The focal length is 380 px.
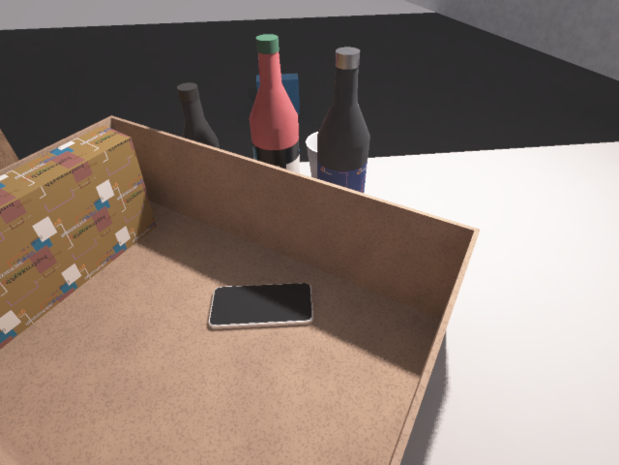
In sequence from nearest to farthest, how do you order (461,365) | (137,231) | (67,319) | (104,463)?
(104,463) < (461,365) < (67,319) < (137,231)

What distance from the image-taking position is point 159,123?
249.0 centimetres

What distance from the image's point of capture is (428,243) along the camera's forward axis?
0.463 meters

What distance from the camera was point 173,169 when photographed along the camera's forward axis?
0.637 m

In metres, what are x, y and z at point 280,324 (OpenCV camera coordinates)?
(-0.041, 0.126, 0.524)

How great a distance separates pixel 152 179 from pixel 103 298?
0.759 ft

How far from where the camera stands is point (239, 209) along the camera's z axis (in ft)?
2.014

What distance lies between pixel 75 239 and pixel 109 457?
292 mm

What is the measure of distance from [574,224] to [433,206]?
24.3cm

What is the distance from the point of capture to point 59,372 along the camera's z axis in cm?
48.2

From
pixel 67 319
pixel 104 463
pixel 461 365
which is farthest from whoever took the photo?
pixel 67 319

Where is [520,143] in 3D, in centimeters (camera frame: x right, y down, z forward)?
(124.2, -52.0, 223.8)

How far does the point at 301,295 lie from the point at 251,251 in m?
0.131

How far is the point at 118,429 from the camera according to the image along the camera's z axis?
0.430 m

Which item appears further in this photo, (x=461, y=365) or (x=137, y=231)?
(x=137, y=231)

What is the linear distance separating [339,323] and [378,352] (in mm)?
66

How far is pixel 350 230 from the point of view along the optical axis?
0.516 m

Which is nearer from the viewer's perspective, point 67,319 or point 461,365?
point 461,365

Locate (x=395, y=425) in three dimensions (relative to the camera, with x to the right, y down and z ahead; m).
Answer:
(0.096, 0.217, 0.429)

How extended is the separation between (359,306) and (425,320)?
0.093 meters

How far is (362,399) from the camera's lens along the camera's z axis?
1.481ft

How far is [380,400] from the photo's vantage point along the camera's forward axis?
1.477 feet

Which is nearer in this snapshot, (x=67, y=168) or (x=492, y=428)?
(x=492, y=428)
